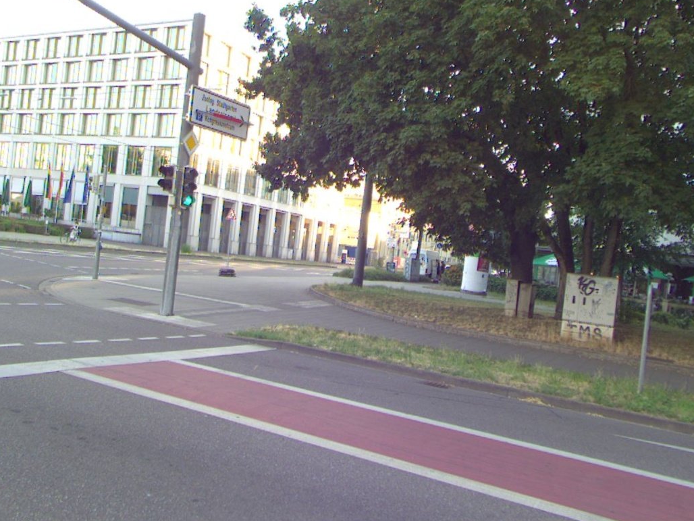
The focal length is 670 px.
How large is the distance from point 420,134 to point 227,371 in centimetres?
709

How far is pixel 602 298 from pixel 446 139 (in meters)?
5.28

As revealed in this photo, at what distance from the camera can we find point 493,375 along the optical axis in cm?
1089

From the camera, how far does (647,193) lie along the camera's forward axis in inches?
492

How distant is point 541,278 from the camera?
167ft

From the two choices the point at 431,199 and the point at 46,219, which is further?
the point at 46,219

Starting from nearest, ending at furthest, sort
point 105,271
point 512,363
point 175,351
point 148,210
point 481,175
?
point 175,351 → point 512,363 → point 481,175 → point 105,271 → point 148,210

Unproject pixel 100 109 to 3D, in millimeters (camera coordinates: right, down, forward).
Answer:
(-27526, -16162, 72078)

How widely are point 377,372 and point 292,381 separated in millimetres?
2249

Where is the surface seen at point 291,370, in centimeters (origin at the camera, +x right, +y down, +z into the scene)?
(-82, 154, 969)

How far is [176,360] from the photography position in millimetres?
9171

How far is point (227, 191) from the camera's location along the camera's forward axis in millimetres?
75289

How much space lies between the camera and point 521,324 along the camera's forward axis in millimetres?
18166

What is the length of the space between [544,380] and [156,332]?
21.8 feet

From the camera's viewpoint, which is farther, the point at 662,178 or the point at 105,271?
the point at 105,271

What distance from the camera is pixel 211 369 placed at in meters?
8.76

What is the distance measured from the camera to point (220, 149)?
73.6 metres

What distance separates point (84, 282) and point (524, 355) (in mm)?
12486

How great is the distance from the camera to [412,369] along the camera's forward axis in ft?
35.6

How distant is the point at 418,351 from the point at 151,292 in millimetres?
8967

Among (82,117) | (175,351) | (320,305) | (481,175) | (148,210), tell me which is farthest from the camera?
(82,117)

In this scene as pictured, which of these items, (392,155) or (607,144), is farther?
(392,155)

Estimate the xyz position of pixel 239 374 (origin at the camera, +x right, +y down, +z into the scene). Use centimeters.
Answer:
(-144, 146, 880)
